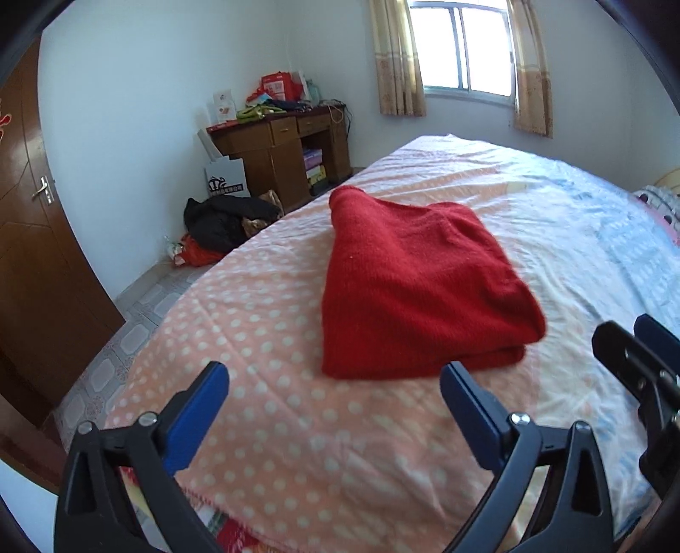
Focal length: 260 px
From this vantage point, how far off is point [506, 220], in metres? 0.35 meters
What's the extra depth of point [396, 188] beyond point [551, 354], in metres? 0.27 meters
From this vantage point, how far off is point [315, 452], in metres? 0.14 meters
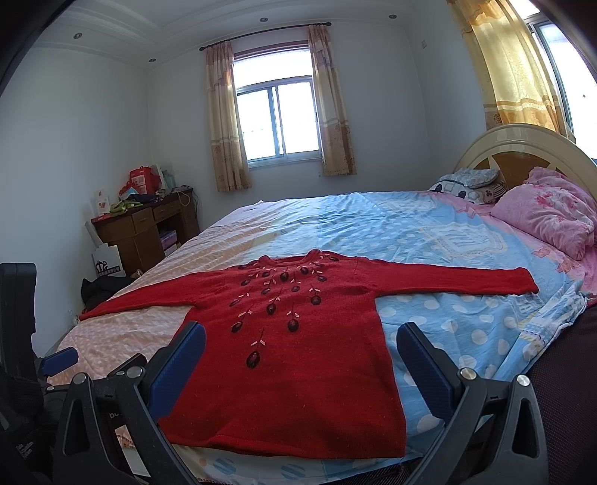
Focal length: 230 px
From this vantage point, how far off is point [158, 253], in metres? 1.76 meters
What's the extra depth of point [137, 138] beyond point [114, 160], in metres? 0.28 meters
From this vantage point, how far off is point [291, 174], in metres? 2.29 meters
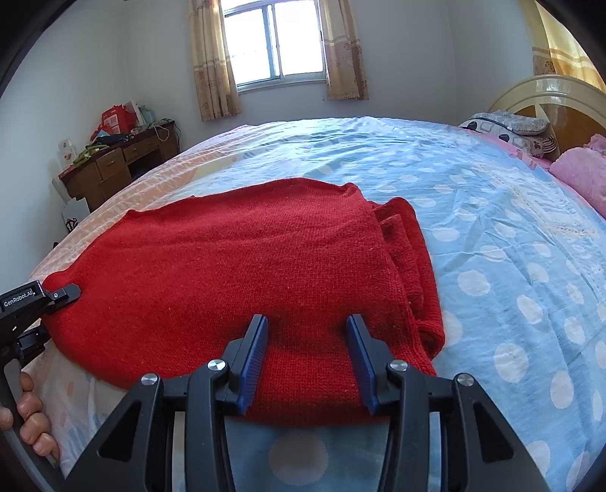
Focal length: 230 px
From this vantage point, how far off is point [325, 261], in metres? 0.14 meters
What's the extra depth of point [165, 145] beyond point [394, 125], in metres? 0.87 meters
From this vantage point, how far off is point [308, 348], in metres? 0.11 meters
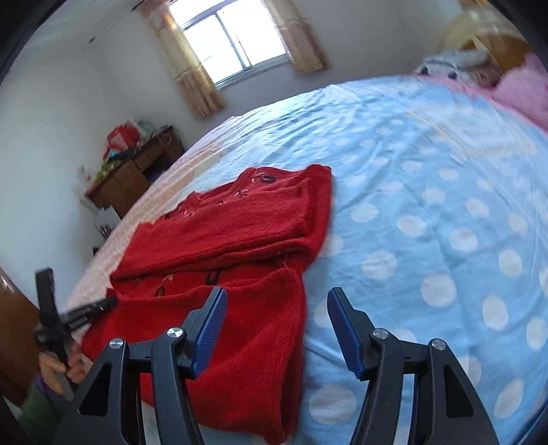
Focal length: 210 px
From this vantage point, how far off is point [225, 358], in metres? 0.14 meters
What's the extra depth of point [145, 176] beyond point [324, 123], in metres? 1.33 meters
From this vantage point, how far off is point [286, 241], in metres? 0.20 meters
